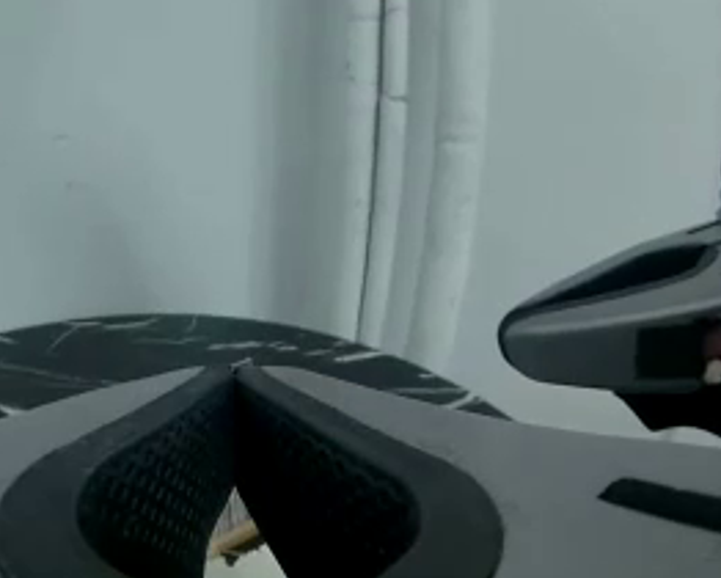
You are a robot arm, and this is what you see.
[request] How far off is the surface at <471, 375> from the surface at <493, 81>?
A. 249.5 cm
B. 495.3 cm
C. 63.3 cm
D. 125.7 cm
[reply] C
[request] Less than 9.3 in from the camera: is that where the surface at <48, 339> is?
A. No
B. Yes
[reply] A
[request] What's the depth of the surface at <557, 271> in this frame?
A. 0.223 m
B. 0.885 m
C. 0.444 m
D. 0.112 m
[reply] B
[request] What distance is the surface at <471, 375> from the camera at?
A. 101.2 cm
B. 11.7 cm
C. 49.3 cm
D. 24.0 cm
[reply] A
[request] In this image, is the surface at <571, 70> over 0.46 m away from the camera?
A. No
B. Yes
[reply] B
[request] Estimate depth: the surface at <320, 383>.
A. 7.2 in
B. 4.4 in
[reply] B
